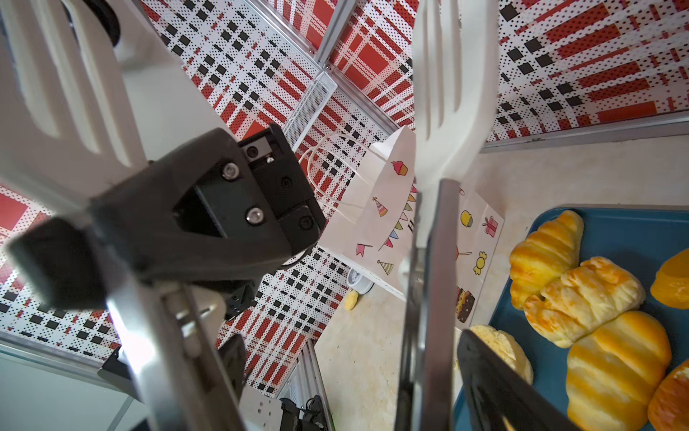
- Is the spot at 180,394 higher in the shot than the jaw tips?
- no
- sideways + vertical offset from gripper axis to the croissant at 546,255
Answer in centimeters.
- 26.8 cm to the right / 10.8 cm down
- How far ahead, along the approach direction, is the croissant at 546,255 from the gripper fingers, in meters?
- about 0.200 m
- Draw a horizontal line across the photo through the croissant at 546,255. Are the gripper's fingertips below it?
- yes
